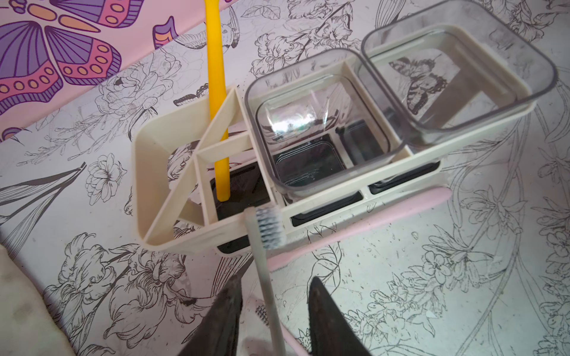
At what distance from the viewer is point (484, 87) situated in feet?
0.395

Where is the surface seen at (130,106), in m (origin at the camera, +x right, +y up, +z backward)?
(-0.214, 0.094, -0.295)

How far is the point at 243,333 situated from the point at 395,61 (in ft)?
0.769

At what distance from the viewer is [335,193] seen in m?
0.113

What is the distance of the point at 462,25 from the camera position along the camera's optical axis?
12.6 centimetres

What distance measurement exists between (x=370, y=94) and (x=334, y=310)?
0.365 feet

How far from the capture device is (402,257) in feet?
0.586

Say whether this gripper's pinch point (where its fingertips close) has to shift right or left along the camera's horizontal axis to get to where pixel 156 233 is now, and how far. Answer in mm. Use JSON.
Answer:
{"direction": "left", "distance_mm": 61}

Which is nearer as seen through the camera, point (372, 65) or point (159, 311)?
point (372, 65)

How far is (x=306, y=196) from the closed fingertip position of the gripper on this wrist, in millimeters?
45

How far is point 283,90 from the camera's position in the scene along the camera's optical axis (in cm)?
13.4

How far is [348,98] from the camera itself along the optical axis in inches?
5.44

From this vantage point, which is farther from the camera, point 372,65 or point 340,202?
point 340,202

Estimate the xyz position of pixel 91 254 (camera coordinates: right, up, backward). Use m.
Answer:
(-0.206, -0.084, -0.223)

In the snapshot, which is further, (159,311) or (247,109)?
(159,311)

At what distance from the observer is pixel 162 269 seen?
0.206m

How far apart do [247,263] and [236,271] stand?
0.041ft

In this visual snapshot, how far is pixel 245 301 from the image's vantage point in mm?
184

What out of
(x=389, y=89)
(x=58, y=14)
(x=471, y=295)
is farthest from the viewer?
(x=58, y=14)

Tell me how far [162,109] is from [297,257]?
0.855 ft

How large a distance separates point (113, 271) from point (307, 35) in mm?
371

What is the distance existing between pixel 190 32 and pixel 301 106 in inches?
12.25

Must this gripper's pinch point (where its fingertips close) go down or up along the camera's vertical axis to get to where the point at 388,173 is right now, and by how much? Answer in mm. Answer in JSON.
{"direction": "up", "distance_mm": 51}

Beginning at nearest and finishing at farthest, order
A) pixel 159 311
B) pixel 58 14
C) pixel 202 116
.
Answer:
pixel 202 116 → pixel 159 311 → pixel 58 14

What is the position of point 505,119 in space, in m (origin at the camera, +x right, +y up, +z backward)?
(0.126, 0.028, -0.110)

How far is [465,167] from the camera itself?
197mm

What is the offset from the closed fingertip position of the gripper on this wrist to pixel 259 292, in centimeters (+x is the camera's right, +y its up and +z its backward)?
(-1.5, -5.2, -9.0)
